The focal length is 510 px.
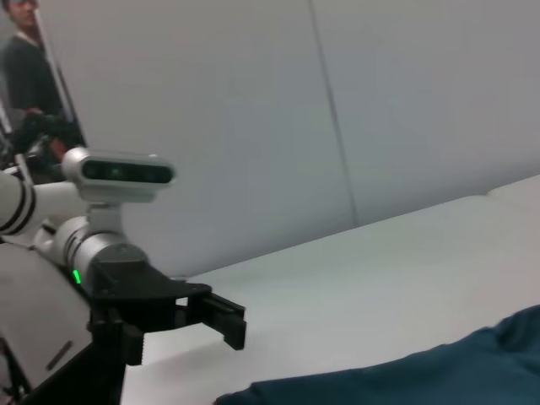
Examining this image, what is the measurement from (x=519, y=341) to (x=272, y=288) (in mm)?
378

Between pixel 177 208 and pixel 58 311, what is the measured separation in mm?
1510

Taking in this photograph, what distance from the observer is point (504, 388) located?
1.313 feet

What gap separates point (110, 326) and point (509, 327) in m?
0.353

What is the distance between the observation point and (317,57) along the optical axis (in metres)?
0.886

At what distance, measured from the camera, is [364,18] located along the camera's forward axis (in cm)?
87.8

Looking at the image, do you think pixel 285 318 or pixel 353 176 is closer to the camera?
pixel 285 318

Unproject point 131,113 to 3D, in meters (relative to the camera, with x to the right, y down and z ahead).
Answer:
(-0.239, -0.153, 0.857)

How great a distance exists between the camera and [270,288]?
77.4 cm

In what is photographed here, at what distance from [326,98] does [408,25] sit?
7.33 inches

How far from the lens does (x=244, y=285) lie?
0.813m

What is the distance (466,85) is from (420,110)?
0.303 ft

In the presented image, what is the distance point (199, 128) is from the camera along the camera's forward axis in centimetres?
88.6

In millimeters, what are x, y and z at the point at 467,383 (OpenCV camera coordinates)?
(156, 144, 418)

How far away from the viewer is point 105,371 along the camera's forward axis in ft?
2.642

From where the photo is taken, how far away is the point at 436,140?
0.966 m

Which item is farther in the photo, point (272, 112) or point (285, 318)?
point (272, 112)

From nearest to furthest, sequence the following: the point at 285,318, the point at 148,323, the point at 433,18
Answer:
the point at 148,323, the point at 285,318, the point at 433,18

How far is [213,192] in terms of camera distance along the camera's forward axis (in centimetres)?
92.8

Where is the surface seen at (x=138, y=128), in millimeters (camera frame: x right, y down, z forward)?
(-229, -129, 866)

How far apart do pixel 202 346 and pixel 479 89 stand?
0.677 metres

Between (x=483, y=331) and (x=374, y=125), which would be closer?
(x=483, y=331)

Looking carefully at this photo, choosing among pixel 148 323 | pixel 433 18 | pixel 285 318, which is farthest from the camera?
pixel 433 18
